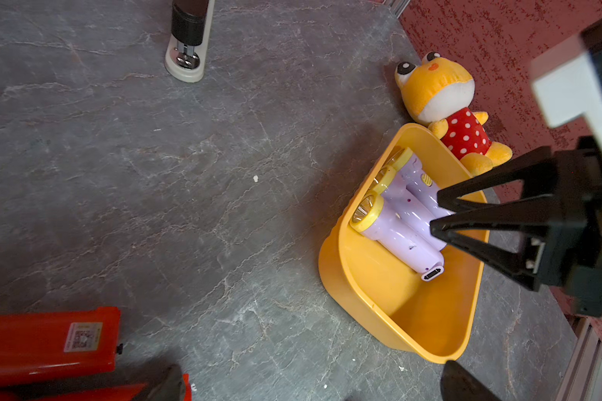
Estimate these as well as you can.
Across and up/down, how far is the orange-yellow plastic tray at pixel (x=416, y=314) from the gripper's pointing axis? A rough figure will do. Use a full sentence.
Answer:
The alignment correction needed for the orange-yellow plastic tray at pixel (x=416, y=314) in the gripper's own frame is 12 centimeters right and 13 centimeters down.
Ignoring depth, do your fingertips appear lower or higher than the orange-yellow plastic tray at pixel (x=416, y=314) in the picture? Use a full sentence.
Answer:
The fingertips are lower in the picture.
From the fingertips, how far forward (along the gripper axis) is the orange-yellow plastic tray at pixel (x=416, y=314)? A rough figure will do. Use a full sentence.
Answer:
Only counting the approach direction, the orange-yellow plastic tray at pixel (x=416, y=314) is forward of the fingertip plane by 16 centimeters.
